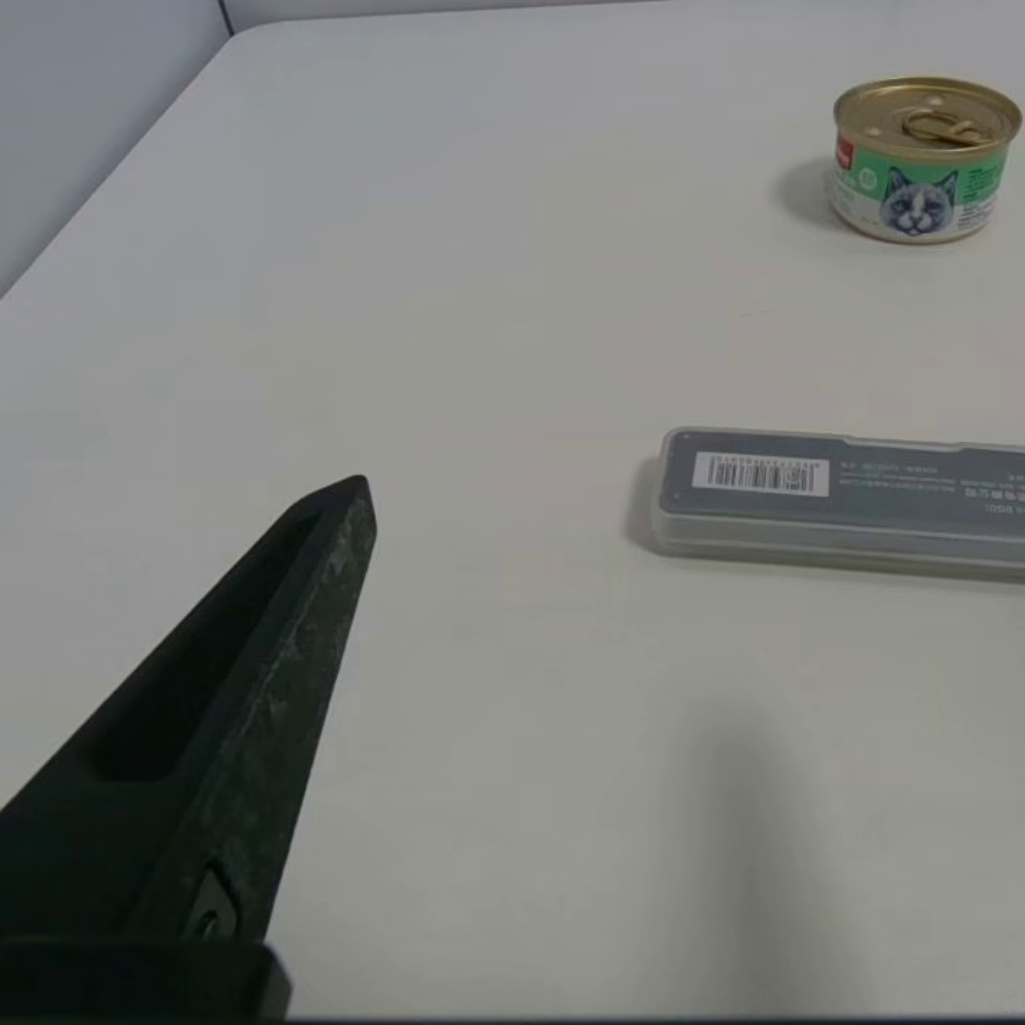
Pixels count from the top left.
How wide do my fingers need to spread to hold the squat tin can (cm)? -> about 5.8 cm
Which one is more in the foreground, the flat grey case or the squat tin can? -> the flat grey case
